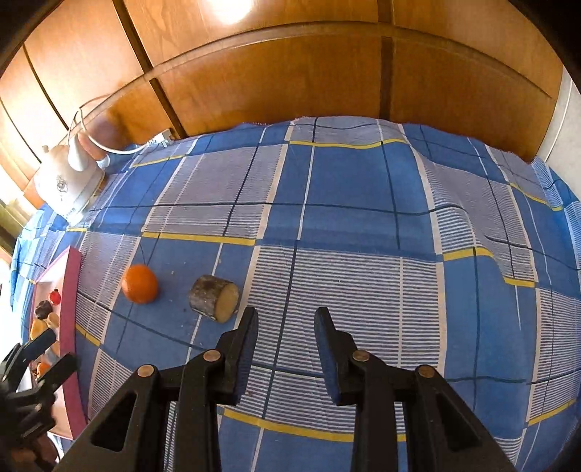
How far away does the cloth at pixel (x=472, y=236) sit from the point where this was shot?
Estimated at 142 millimeters.
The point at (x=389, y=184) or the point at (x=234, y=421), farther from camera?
The point at (x=389, y=184) lies farther out.
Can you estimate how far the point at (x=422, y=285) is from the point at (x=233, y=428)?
roughly 193 millimeters
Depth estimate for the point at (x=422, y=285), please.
It's 162 millimeters away.
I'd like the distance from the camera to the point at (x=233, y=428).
About 130 millimeters from the camera.
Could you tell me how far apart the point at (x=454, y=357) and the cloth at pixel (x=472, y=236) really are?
102 millimeters or so.
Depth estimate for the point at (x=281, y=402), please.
138 millimeters or so.
